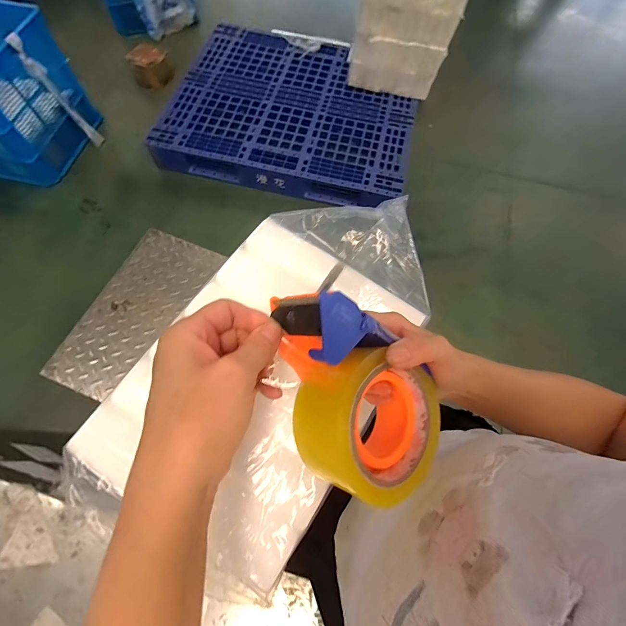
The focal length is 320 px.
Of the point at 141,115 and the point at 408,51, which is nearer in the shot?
the point at 408,51

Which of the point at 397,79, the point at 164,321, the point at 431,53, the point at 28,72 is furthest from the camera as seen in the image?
the point at 397,79

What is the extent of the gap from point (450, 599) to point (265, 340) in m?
0.186

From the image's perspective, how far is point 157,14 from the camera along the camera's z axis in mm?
1852

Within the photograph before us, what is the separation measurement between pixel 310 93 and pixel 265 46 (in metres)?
0.417

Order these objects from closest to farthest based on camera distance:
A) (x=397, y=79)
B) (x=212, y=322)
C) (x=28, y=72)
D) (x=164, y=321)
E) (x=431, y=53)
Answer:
(x=212, y=322) → (x=164, y=321) → (x=28, y=72) → (x=431, y=53) → (x=397, y=79)

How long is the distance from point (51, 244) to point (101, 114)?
748 millimetres

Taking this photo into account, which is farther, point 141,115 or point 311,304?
point 141,115

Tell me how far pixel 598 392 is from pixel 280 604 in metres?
0.451

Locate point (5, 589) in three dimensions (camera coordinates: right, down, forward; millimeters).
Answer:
(-401, 361, 417)

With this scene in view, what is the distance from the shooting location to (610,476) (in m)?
0.202

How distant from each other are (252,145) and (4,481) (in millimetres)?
1550

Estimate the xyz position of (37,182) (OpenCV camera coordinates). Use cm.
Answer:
(-128.9, -61.1, 150.0)

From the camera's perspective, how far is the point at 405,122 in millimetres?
1721

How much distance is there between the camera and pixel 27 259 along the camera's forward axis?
1.424 meters

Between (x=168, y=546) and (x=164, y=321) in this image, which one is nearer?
(x=168, y=546)

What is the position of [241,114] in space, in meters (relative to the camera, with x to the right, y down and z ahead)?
(-0.368, -1.017, 1.638)

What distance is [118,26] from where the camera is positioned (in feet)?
6.008

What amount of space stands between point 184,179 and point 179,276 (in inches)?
37.58

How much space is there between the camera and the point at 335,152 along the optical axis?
161.5cm

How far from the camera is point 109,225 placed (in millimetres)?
1534

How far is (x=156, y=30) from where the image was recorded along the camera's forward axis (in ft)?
6.170

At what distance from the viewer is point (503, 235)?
1.677m
